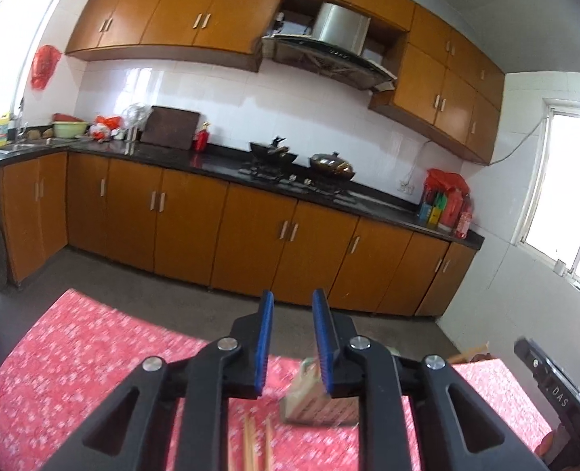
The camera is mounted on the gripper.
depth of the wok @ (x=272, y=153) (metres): 1.37
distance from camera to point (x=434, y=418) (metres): 0.04
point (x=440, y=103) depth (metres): 1.38
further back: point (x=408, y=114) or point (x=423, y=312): point (x=423, y=312)
